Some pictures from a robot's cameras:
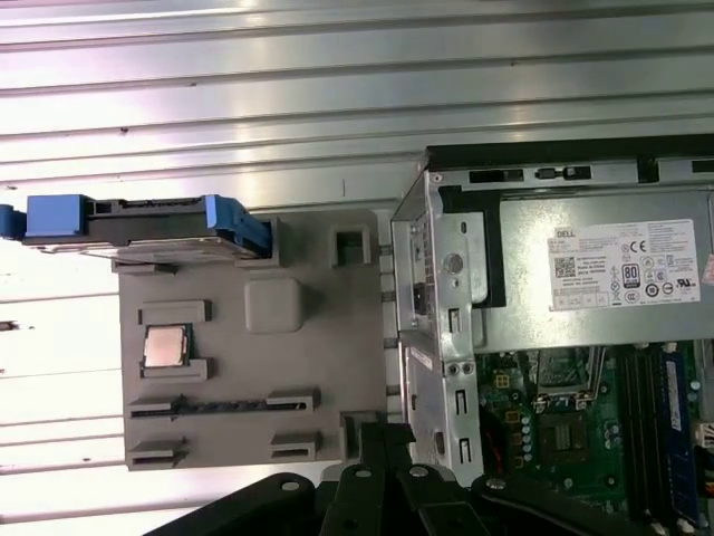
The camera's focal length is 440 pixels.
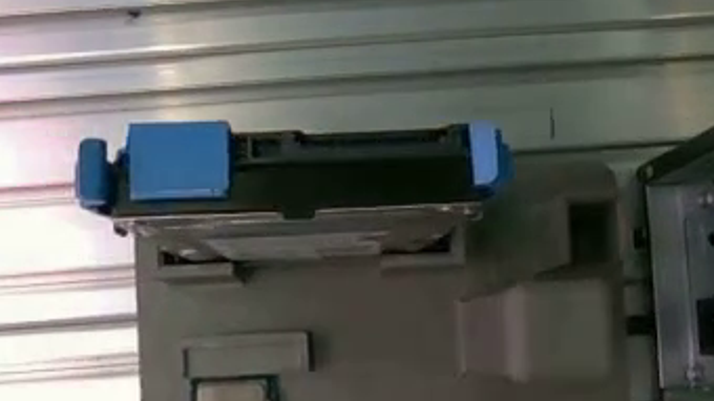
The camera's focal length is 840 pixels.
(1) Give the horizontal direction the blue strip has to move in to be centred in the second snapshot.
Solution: right
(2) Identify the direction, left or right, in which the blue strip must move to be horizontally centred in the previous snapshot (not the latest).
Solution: right
